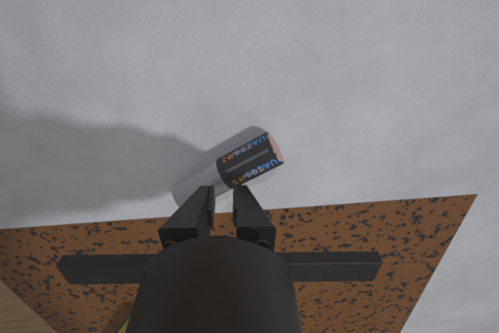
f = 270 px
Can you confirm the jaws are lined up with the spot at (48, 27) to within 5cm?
no
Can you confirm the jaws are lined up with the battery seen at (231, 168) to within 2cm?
yes
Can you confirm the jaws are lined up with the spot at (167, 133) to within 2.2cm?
no
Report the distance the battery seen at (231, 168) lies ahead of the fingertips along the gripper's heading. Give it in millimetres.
12mm from the fingertips.
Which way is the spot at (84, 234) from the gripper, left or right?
I'm going with left.
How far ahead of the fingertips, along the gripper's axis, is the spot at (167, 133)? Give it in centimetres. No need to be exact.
I'd say 3cm.
